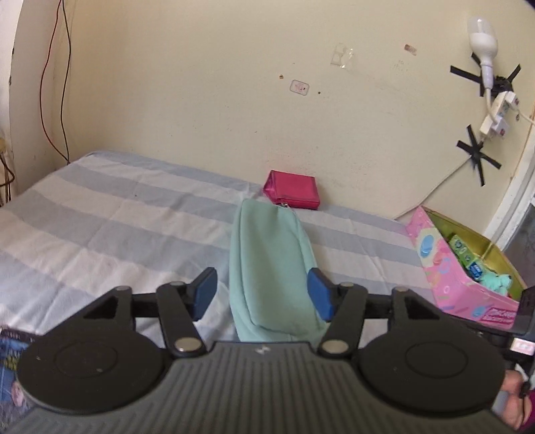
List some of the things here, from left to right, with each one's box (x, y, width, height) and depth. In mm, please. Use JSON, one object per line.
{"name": "light green folded cloth", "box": [229, 200, 98, 145], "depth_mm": 289}
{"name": "pink wallet", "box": [263, 171, 57, 39], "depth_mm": 459}
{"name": "green small box", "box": [449, 234, 37, 47], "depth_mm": 358}

